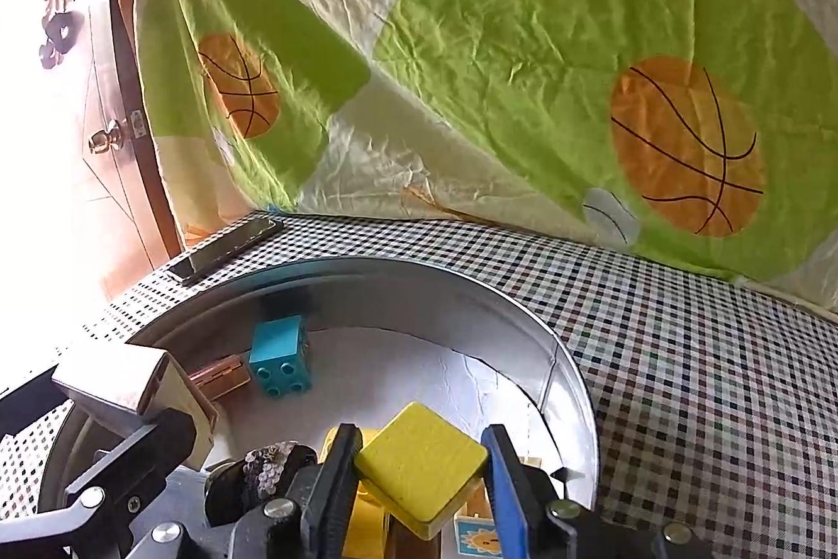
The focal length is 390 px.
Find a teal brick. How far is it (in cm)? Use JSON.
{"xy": [280, 357], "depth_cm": 21.7}
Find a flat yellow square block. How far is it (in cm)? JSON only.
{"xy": [424, 468], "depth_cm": 10.3}
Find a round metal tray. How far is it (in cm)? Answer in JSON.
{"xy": [414, 273], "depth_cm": 23.3}
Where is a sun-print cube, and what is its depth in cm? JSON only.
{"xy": [480, 537], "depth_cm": 13.2}
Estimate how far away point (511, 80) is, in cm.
28.1
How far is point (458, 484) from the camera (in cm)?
9.9
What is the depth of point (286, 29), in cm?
32.8
